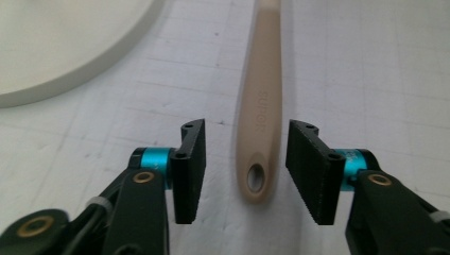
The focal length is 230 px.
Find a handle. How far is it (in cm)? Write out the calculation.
Pixel: (260, 114)
Edge pixels: (242, 100), (281, 102)
Size in the image = sqrt((281 - 242)^2 + (102 - 100)^2) = 39 px
True size ≈ 2.2 cm
Distance = focal length * true size / size in the image = 230 * 2.2 / 39 = 13.0 cm
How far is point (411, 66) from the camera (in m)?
0.15
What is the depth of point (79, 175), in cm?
13.1
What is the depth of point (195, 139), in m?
0.08
